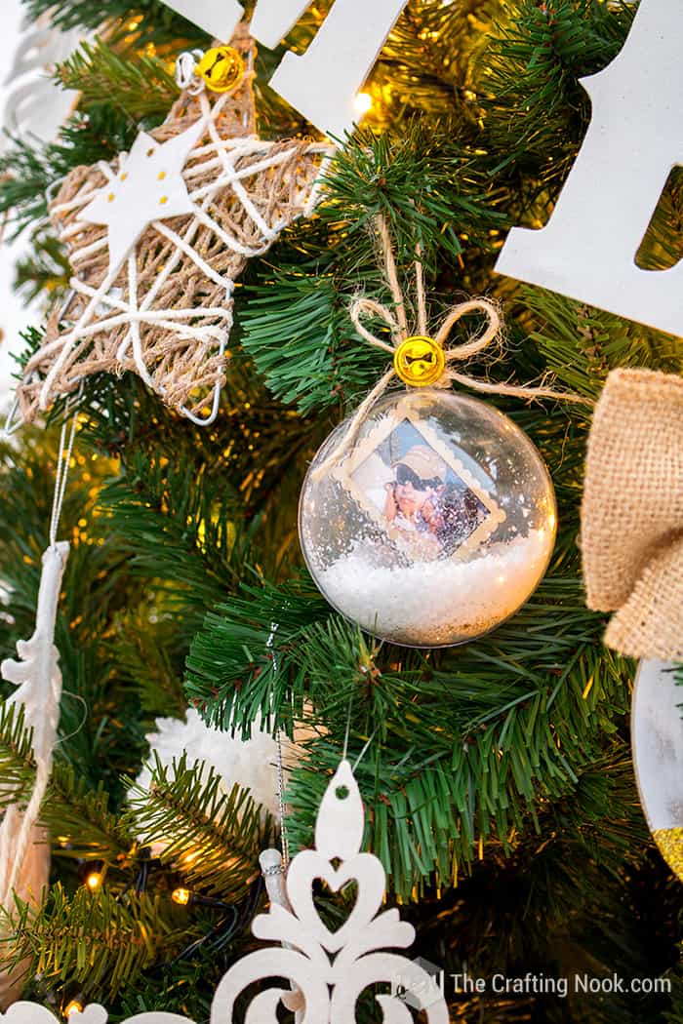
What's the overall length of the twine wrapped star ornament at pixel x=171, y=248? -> 13.7 cm.
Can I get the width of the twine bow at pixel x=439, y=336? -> 7.0 cm.
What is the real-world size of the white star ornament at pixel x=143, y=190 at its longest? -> 5.7 cm.
